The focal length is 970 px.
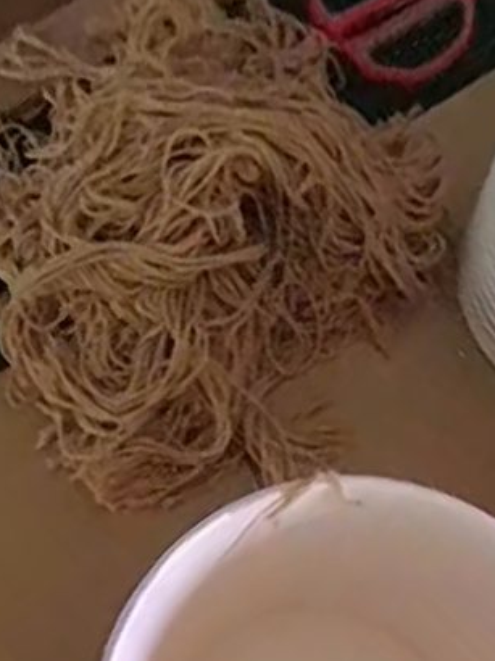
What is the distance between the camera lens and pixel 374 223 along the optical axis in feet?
1.569

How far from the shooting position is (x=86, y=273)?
0.453m

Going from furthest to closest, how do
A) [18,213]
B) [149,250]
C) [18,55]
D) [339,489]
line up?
[18,55] → [18,213] → [149,250] → [339,489]

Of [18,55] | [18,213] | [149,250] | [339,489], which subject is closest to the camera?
[339,489]

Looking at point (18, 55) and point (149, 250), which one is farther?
point (18, 55)

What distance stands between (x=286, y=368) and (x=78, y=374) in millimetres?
104

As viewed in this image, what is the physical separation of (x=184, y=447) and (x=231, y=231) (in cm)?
10.2

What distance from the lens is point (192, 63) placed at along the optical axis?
50.1 centimetres

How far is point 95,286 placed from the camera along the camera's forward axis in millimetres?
452

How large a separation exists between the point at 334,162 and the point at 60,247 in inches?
5.36

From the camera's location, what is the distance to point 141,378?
0.449 meters

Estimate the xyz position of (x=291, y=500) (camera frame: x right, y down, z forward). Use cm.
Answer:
(1.4, 5.6, 31.7)

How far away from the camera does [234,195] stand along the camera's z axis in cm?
45.9

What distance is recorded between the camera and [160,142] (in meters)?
0.455

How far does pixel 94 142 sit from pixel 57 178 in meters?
0.029

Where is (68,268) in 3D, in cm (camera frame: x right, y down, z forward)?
(-8.5, -2.9, 45.7)

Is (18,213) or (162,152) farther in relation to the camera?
(18,213)

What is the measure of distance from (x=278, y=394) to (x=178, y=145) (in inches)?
5.06

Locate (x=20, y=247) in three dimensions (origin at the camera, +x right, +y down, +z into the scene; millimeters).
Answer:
(-115, -42, 489)

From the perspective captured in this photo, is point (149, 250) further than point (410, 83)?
No

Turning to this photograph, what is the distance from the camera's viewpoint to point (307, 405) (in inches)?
19.28

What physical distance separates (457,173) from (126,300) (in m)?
0.184

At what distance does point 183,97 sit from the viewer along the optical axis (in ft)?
1.520
